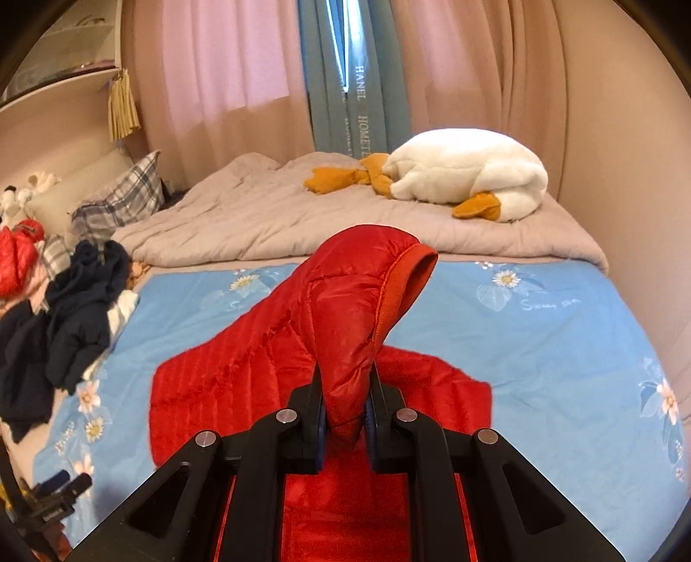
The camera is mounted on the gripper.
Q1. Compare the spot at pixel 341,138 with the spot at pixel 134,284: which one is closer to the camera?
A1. spot at pixel 134,284

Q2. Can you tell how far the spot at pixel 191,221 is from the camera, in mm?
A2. 800

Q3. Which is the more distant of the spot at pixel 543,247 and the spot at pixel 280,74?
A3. spot at pixel 280,74

